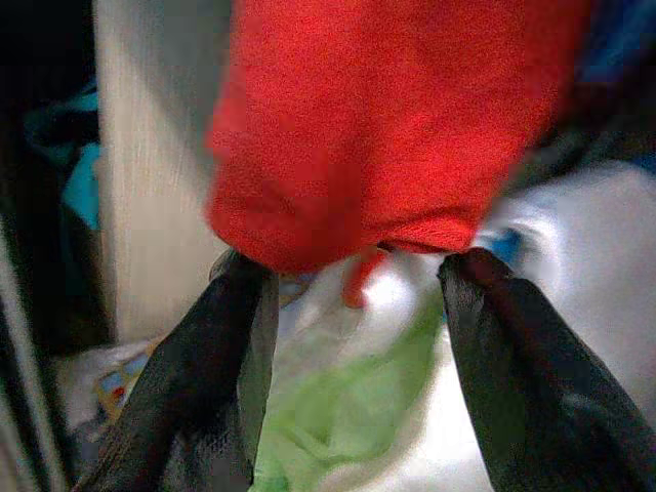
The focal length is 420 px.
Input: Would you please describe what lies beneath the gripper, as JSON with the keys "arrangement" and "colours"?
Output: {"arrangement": "a loose pile of soft-looking items", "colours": ["white", "green"]}
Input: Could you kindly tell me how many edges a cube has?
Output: 12 edges
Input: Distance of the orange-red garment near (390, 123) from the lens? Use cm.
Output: 7.7
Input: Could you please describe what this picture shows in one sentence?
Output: A gripper with two dark fingers is holding a piece of cloth above a jumble of soft, colourful items, beside a pale upright panel.
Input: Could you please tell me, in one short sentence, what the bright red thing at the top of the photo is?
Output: It is a piece of red fabric, likely a garment.
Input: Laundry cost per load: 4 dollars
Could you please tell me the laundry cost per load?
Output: 4 dollars
